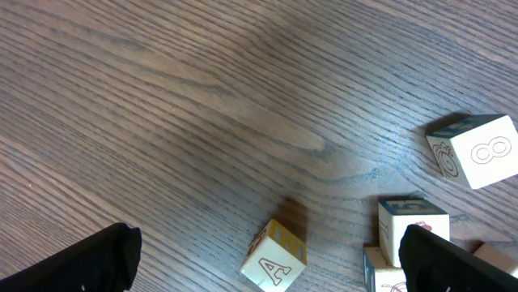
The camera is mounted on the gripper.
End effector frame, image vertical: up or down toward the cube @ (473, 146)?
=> Up
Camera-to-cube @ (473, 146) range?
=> 13.7 cm
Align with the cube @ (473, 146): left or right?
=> Right
